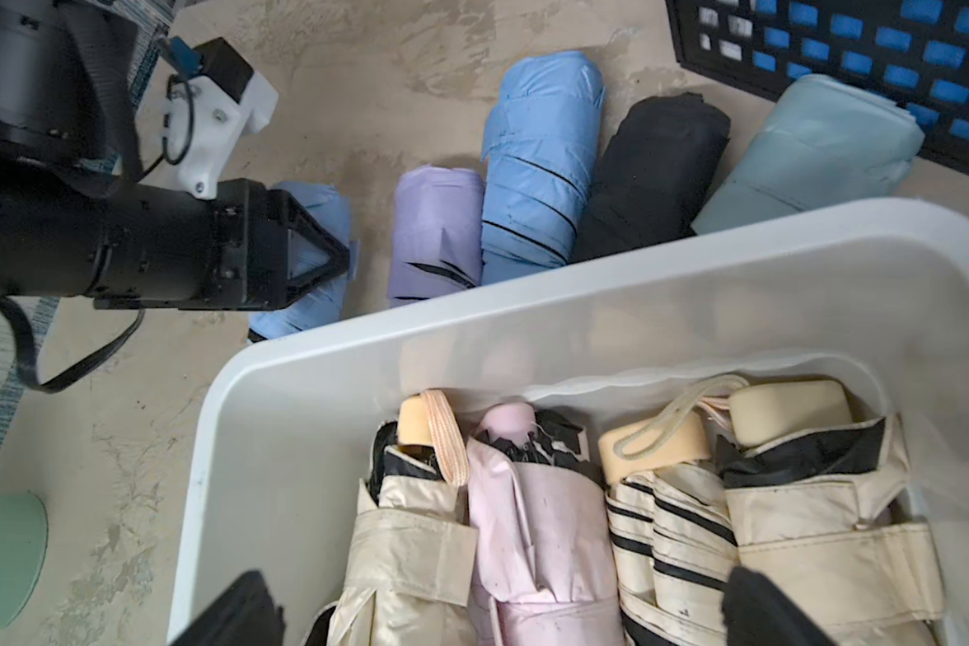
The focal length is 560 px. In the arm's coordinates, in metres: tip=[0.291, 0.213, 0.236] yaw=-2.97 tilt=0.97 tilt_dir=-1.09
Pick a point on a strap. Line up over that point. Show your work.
Strap: pixel (862, 576)
Spot straight below the gripper: (665, 589)
Offset right in the picture ≈ 0.074 m
Offset up in the picture ≈ 0.005 m
Picture right, in the arm's axes = (cos(yaw), sin(yaw)) = (cos(-2.97), sin(-2.97)) = (-0.985, -0.171)
Picture up, in the arm's axes = (-sin(yaw), cos(yaw)) = (0.171, -0.985)
Move = offset right · picture right + offset up · picture up = 0.074 · (-0.985, -0.171) + 0.005 · (0.171, -0.985) = (-0.072, -0.018) m
Goal = tip + move = (0.291, 0.213) + (-0.072, -0.018) = (0.219, 0.195) m
Length of the move = √((-0.072)² + (-0.018)²) = 0.074 m
Lined up before moving (within 0.02 m)? 0.074 ≥ 0.02, so no
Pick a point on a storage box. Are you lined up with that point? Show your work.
Storage box: pixel (878, 294)
Spot straight below the gripper: (665, 589)
Offset right in the picture ≈ 0.091 m
Offset up in the picture ≈ 0.087 m
Picture right, in the arm's axes = (cos(yaw), sin(yaw)) = (cos(-2.97), sin(-2.97)) = (-0.985, -0.171)
Picture up, in the arm's axes = (-sin(yaw), cos(yaw)) = (0.171, -0.985)
Move = offset right · picture right + offset up · picture up = 0.091 · (-0.985, -0.171) + 0.087 · (0.171, -0.985) = (-0.075, -0.101) m
Goal = tip + move = (0.291, 0.213) + (-0.075, -0.101) = (0.216, 0.112) m
Length of the move = √((-0.075)² + (-0.101)²) = 0.126 m
Lined up (within 0.02 m)? 0.126 ≥ 0.02, so no
